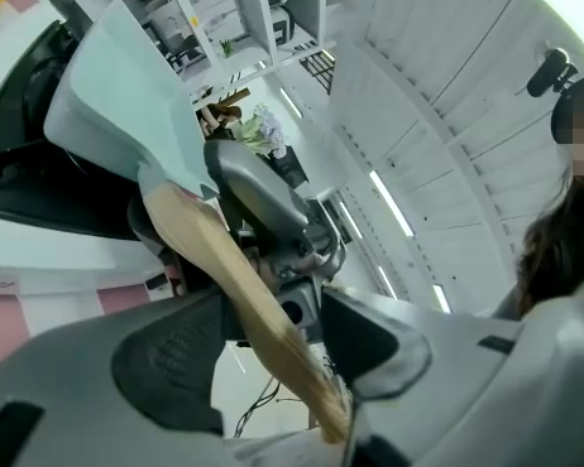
Q: Distance of the surface at (408, 244) relative to the surface at (319, 143) (m)?
A: 3.20 meters
Q: Can you measure the surface at (451, 184) to the surface at (419, 65) (m)?
A: 1.47 meters
Q: Compare the depth of the surface at (319, 143) and the surface at (438, 110). Which is farther?
A: The surface at (319, 143)
Q: From this vantage point, how far off is the surface at (451, 184) (m)?
A: 1.99 meters
Q: Where along the depth axis is the surface at (406, 221), counting from the camera (m)?
A: 2.96 meters
